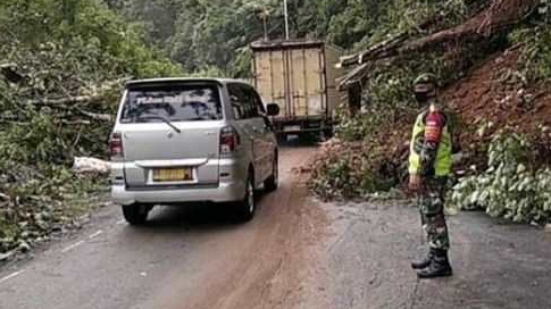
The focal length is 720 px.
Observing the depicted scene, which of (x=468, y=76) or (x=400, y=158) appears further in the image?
(x=468, y=76)

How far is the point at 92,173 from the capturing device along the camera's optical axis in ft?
45.6

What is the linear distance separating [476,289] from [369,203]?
4.41 metres

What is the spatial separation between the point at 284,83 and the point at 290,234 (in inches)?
511

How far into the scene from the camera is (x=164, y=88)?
360 inches

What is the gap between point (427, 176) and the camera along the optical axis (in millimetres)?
6442

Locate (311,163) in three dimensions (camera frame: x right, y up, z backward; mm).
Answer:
(791, -185, -15620)

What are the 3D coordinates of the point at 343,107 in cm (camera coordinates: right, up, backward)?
(201, 139, -2111)

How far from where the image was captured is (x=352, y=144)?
13.9 meters

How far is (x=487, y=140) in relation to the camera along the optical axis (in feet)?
34.6

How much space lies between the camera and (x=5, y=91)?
605 inches

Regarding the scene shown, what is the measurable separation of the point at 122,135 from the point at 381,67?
783 centimetres

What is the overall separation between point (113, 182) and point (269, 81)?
1256cm

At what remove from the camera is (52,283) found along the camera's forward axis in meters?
7.05

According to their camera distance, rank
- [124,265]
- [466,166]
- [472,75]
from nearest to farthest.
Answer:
1. [124,265]
2. [466,166]
3. [472,75]

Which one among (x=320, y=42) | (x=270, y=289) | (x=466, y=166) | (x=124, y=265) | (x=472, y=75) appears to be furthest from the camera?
(x=320, y=42)

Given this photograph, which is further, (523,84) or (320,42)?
(320,42)

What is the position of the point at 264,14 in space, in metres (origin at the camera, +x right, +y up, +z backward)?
(-0.74, 9.29, -47.82)

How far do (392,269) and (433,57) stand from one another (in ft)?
27.0

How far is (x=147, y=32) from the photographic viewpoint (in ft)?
178

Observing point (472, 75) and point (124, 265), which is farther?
point (472, 75)

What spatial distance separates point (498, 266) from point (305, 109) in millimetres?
14921

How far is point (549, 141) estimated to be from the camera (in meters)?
9.53
